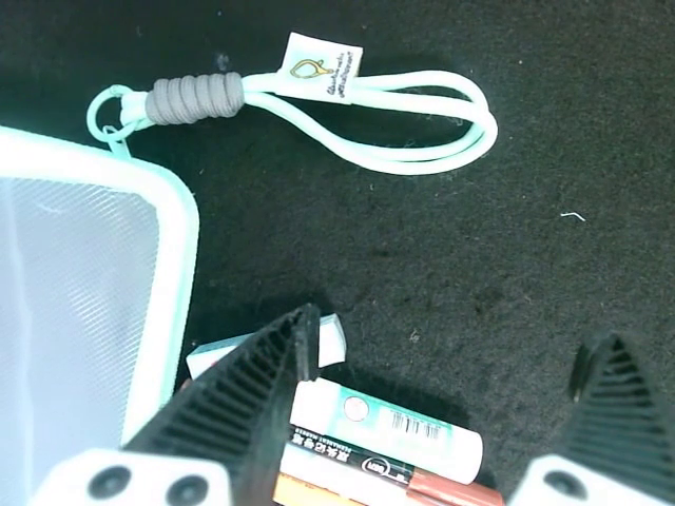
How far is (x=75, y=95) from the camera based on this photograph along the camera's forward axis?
0.633 ft

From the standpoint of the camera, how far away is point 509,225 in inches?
7.68

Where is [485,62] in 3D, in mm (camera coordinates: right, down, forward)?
(53, -76, 189)

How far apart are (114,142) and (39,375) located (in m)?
0.104

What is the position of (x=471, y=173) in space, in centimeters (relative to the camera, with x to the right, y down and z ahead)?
(4.9, -3.3, 19.3)

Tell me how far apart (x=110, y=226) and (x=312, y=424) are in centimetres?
11.5

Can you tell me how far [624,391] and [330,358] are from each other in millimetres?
114

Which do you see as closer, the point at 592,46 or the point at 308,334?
the point at 308,334

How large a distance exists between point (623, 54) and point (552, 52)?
0.028m

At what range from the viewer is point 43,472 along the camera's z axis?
0.207m

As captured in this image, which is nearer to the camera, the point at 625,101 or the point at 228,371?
the point at 228,371

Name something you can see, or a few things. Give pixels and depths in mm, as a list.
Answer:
- stationery (391, 432): 188 mm

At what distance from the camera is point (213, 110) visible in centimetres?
18.1

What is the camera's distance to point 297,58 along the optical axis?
0.186 metres

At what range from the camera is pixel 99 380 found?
203mm

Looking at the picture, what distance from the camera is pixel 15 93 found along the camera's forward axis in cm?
19.3

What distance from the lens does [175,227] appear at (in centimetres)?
17.9
